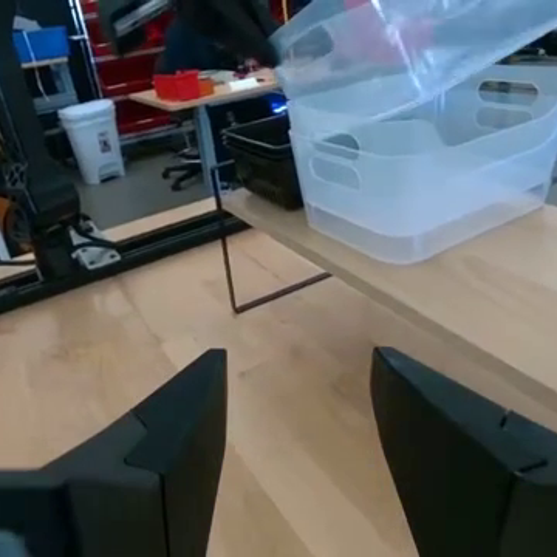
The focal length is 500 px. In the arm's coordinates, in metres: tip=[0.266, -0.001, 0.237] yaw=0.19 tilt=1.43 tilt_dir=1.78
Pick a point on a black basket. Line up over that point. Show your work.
Black basket: pixel (256, 155)
Spot straight below the gripper: below the image
Error right in the image ≈ -0.013 m
Error up in the image ≈ 0.372 m
Image right, in the arm's axes = (cos(yaw), sin(yaw)) = (cos(0.19), sin(0.19)) = (0.982, 0.189)
Image up, in the arm's axes = (-sin(yaw), cos(yaw)) = (-0.189, 0.982)
Move = error right * image right + error up * image up = -0.013 * (0.982, 0.189) + 0.372 * (-0.189, 0.982) = (-0.083, 0.363) m
Target = tip + move = (0.266, -0.001) + (-0.083, 0.363) = (0.183, 0.362) m
Distance to move = sqrt((-0.083)^2 + 0.363^2) = 0.372 m
Lined up before moving (within 0.02 m)? 0.372 >= 0.02, so no
